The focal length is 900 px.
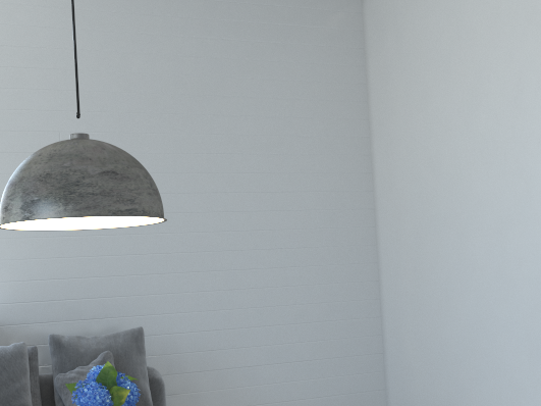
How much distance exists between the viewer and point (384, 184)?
23.7ft

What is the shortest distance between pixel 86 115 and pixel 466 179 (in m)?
2.73

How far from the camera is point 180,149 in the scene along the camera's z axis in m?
6.85

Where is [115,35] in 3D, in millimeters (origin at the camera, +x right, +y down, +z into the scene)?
(-1121, -1215, 6758)

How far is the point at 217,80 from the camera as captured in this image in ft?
23.0

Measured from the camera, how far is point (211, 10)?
23.2ft

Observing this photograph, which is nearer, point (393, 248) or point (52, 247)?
point (52, 247)

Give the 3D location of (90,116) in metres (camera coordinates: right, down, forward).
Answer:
(-1.29, -0.61, 6.62)

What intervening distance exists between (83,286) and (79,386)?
3252 mm

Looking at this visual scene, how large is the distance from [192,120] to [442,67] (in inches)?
75.0

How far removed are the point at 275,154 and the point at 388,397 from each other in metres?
2.16

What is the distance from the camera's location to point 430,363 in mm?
6624

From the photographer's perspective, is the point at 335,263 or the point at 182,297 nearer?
the point at 182,297

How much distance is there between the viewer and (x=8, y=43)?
6469 millimetres

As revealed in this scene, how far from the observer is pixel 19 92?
6.46 m

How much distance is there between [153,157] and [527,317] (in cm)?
294

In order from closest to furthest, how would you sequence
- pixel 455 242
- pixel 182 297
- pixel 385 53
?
pixel 455 242 → pixel 182 297 → pixel 385 53

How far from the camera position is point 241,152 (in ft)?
23.0

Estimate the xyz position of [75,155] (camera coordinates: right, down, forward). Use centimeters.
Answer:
(-67, -16, 317)

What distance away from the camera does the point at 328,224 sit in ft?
23.7

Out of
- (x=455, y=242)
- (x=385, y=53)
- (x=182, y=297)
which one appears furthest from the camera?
(x=385, y=53)

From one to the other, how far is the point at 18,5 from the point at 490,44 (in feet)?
10.7

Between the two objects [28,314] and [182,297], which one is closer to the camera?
[28,314]
